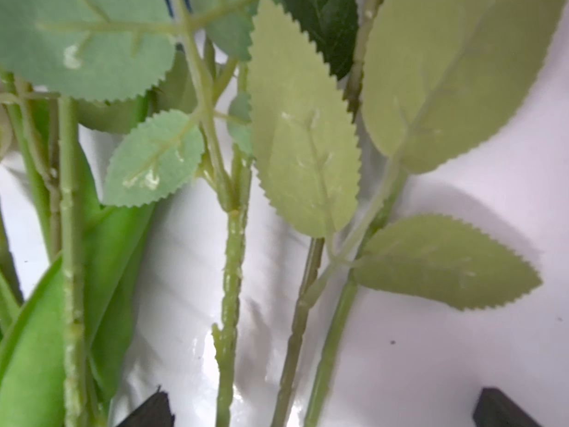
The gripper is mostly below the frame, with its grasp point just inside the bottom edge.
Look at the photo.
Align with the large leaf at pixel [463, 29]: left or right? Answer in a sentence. Measured against the claw, the large leaf at pixel [463, 29] lies right.
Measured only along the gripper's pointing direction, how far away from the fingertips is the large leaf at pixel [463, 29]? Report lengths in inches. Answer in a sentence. The approach-axis offset between the TCP and the large leaf at pixel [463, 29] is 0.7in.
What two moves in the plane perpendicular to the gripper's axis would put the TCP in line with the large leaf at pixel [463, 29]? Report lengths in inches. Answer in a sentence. To line the gripper up with the large leaf at pixel [463, 29] in its own frame, it should move 1.2in right and 3.8in up.
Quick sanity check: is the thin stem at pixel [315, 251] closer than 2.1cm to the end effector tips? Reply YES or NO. NO
